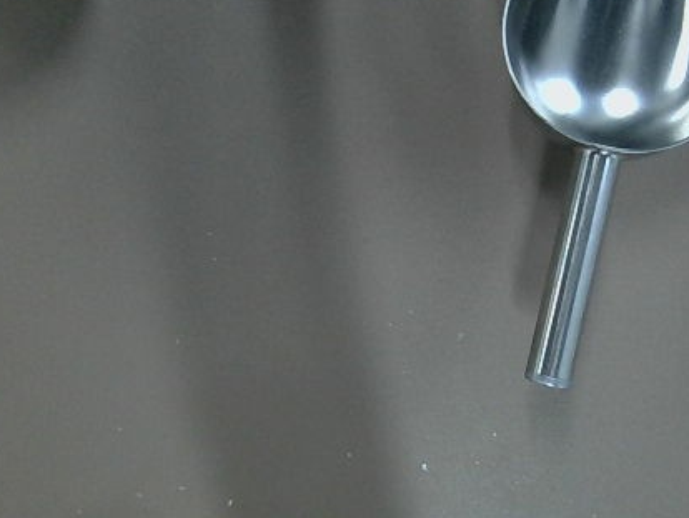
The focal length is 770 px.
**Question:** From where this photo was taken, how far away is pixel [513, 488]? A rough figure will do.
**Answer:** Pixel [513, 488] has a depth from the camera of 36 cm.

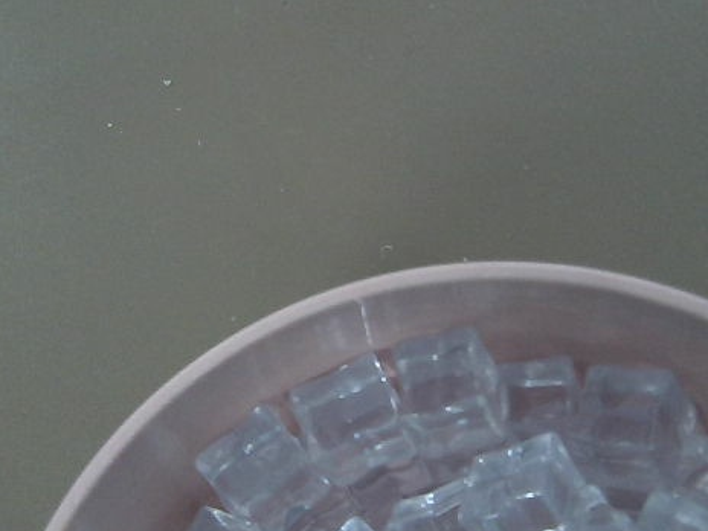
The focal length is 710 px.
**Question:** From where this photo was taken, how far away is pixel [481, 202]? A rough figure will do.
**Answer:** Pixel [481, 202] has a depth from the camera of 23 cm.

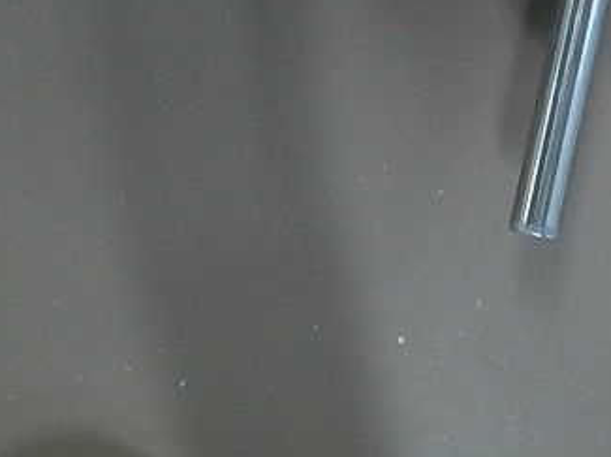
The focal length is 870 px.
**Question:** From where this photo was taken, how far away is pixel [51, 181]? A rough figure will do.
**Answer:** Pixel [51, 181] has a depth from the camera of 39 cm.

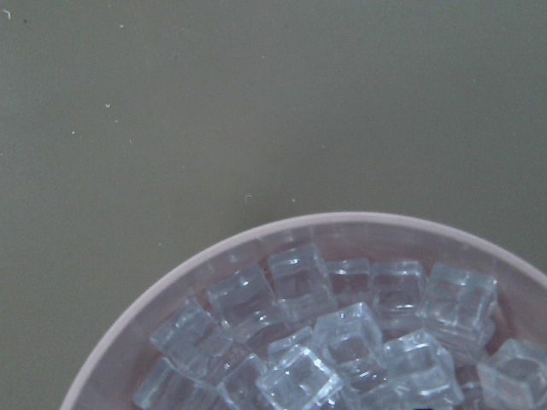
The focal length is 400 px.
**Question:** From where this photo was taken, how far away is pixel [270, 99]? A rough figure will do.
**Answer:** Pixel [270, 99] has a depth from the camera of 23 cm.

